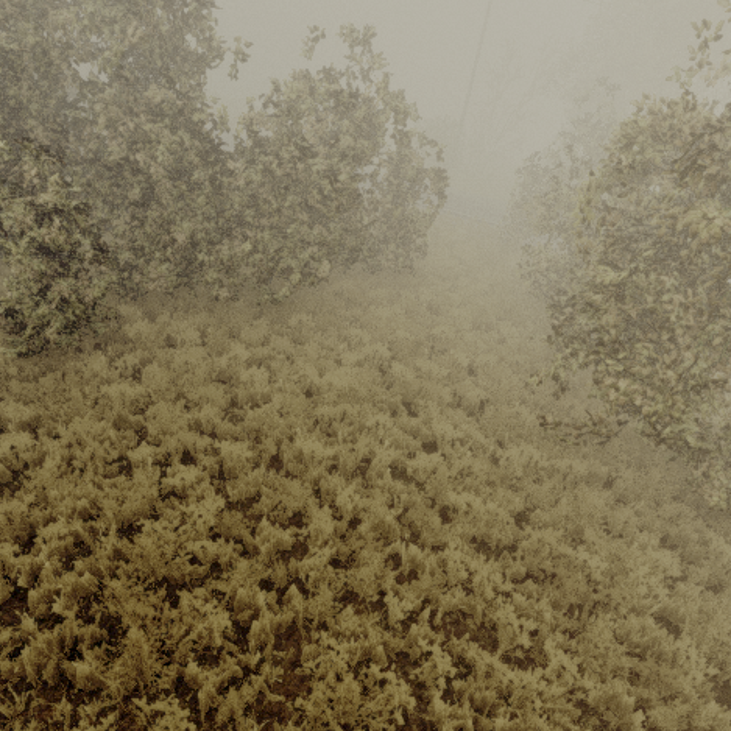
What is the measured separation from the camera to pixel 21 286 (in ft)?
26.8

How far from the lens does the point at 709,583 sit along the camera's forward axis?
664 centimetres

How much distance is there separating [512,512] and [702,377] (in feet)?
10.3

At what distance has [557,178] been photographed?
1326 cm

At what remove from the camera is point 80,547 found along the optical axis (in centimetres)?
581

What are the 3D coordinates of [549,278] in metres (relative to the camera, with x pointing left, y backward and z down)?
(-5.17, -14.13, -2.40)

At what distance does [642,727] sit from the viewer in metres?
4.82

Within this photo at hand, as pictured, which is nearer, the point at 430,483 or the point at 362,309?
the point at 430,483

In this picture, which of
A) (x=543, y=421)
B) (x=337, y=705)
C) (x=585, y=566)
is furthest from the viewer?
(x=543, y=421)

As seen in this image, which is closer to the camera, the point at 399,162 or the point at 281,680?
the point at 281,680

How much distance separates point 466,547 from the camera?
638 cm

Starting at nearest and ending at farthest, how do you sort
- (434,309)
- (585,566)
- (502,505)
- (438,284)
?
(585,566) → (502,505) → (434,309) → (438,284)

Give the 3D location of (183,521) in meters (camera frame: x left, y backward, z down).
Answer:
(2.35, -6.33, 2.02)

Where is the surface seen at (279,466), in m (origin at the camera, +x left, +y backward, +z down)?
(1.31, -7.58, 1.57)

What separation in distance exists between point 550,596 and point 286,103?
434 inches

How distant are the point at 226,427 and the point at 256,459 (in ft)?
2.44

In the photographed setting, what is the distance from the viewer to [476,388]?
10.1m

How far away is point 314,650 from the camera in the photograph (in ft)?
16.2

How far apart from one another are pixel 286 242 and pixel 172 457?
614 cm

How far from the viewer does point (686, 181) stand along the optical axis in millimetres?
6020

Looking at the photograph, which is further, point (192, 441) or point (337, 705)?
point (192, 441)

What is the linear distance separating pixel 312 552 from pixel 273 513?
78cm

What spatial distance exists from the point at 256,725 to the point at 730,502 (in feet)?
25.3
